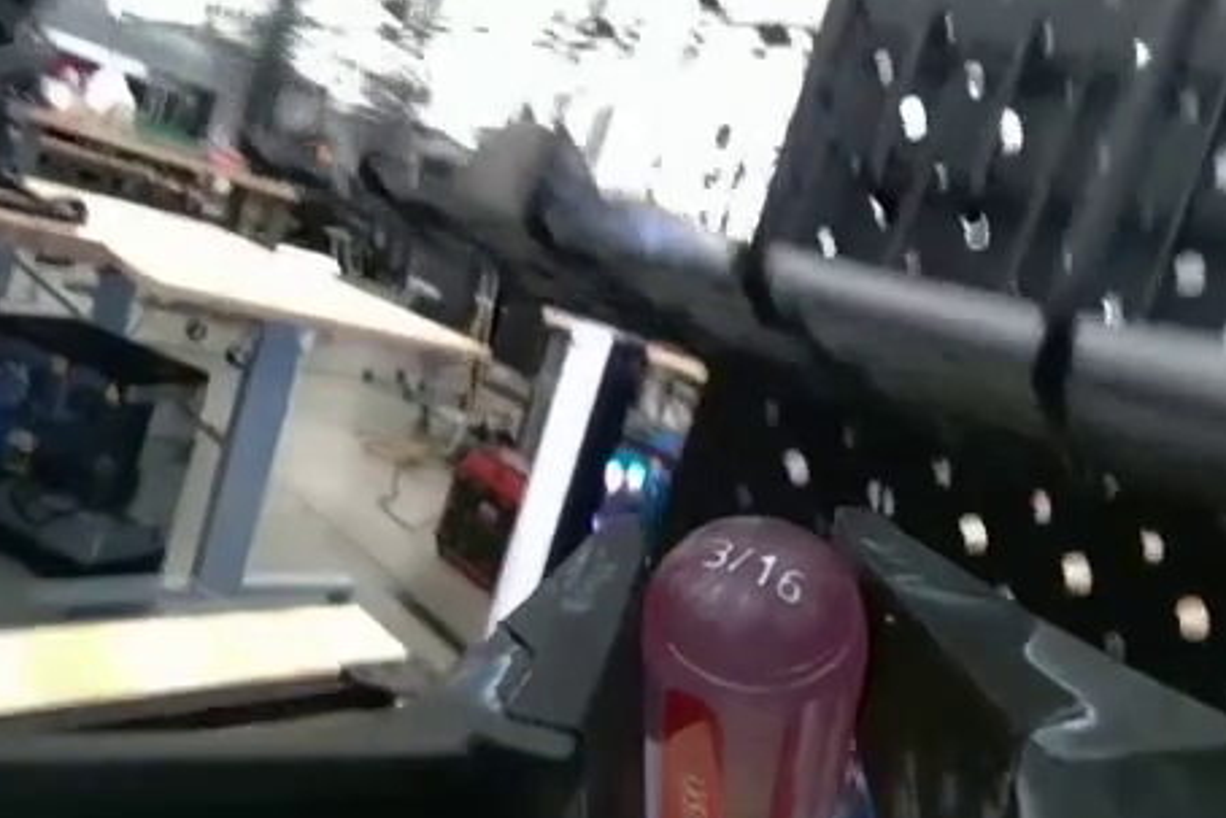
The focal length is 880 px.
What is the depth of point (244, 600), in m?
1.97
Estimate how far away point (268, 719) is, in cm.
49.1
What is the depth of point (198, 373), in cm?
200.2
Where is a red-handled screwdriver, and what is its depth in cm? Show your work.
Position in the image: (754, 673)
Edges: (646, 708), (857, 708)
Apparent size = 857 - 646 = 211 px
Real size ≈ 2.1 cm
Distance = focal length · real size / apparent size = 880 · 2.1 / 211 = 8.8 cm
